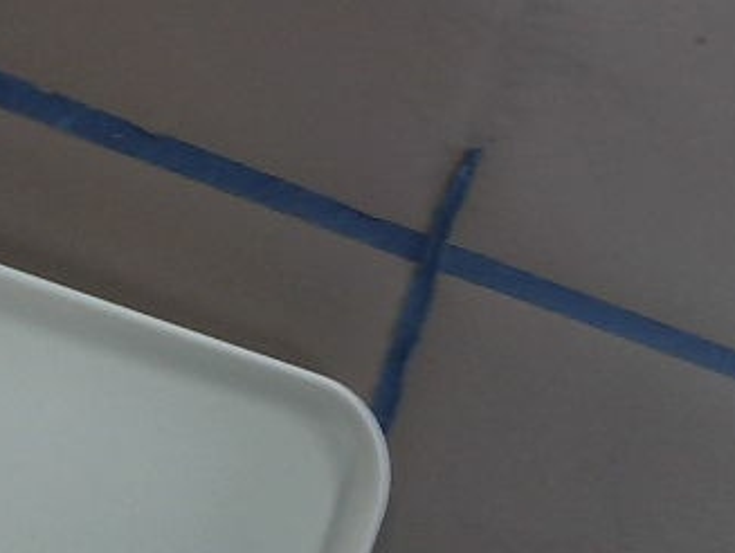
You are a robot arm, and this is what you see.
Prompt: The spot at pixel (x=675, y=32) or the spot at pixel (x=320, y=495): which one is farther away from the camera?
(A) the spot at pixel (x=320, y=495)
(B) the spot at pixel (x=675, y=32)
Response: (B) the spot at pixel (x=675, y=32)

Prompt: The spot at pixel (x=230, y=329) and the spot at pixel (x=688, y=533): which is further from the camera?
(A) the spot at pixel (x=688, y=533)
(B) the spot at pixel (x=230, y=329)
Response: (A) the spot at pixel (x=688, y=533)

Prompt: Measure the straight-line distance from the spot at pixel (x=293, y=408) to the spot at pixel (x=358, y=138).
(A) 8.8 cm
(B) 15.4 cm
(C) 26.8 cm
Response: (A) 8.8 cm

